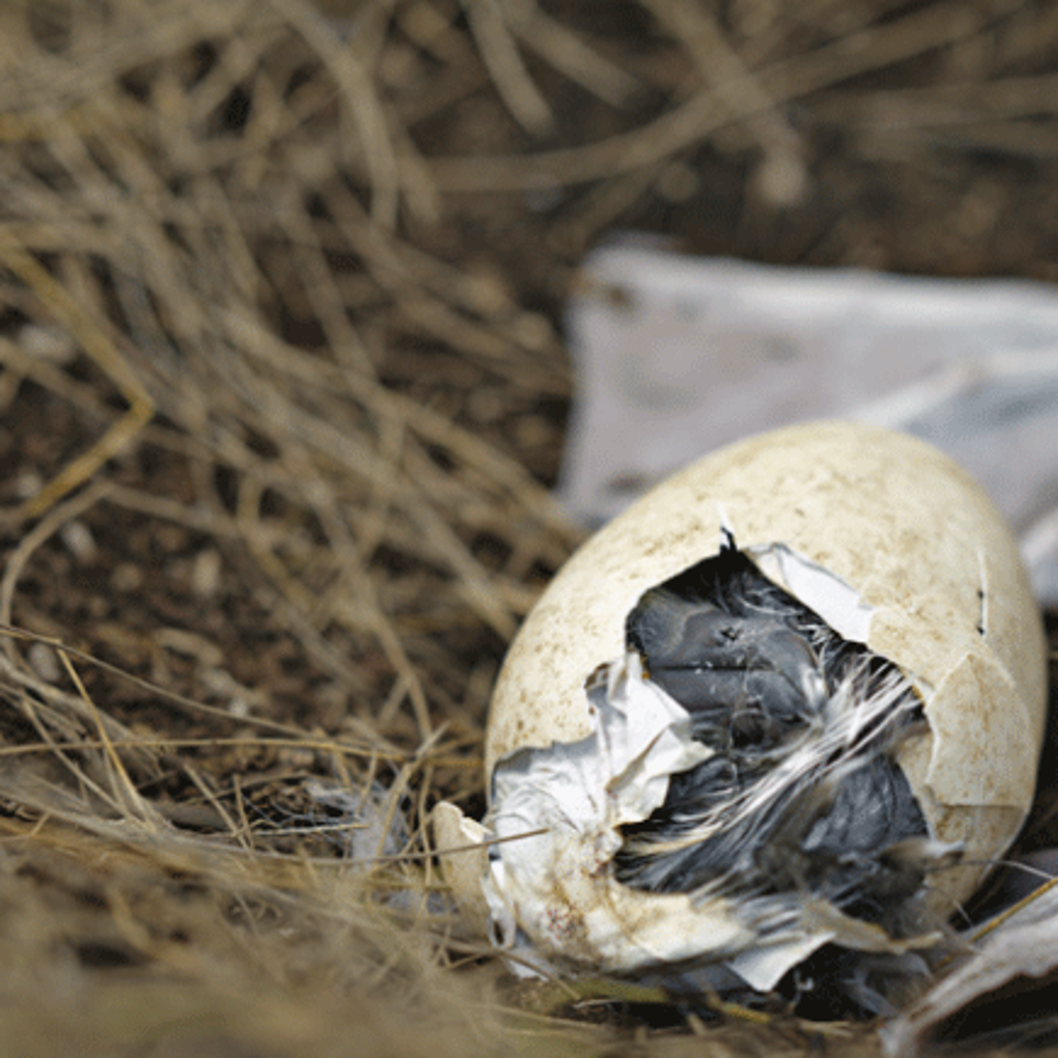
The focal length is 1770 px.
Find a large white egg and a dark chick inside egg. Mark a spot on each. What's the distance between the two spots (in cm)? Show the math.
Large white egg: at (645, 745), depth ≈ 22.3 cm
Dark chick inside egg: at (779, 755), depth ≈ 22.4 cm
Difference across the image ≈ 1.7 cm
Depth difference = 22.4 − 22.3 = 0.1 cm
Total distance = √(difference across the image² + depth difference²) = √(1.7² + 0.1²) = 1.7 cm
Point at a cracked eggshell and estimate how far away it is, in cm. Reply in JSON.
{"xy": [874, 553], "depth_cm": 23.4}
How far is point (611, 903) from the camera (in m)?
0.222
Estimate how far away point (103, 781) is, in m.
0.247
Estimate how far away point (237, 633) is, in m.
0.289
